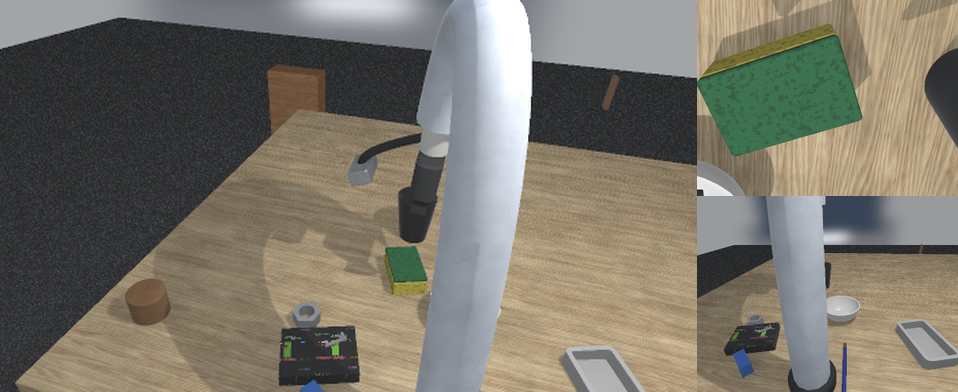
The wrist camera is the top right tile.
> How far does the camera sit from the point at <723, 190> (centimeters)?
About 19.1cm.
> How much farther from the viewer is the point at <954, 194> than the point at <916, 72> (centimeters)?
About 5.6cm.
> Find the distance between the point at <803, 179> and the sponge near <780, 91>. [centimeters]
About 10.5cm.
